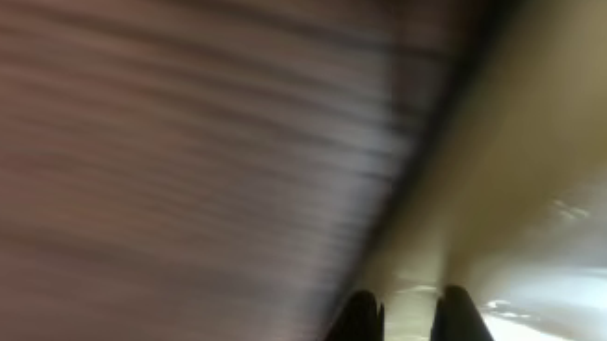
How far is it from the surface at (600, 175) over to the surface at (43, 230) in inches?
4.7 inches
Please estimate how far the surface at (247, 102) lies from the surface at (587, 91). (Unit: inches)
2.3 inches
How far off is the surface at (600, 175) from whoever took this picture in inches?
4.1 inches
